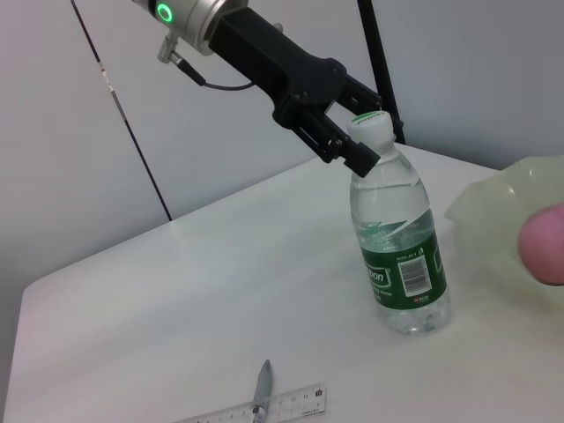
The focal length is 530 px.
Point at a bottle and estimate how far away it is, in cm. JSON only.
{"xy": [392, 215], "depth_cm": 38.7}
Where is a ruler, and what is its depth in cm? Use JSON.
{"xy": [291, 405], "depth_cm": 39.8}
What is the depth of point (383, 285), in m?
0.412
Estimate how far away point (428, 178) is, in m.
0.687
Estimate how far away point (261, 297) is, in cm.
54.9
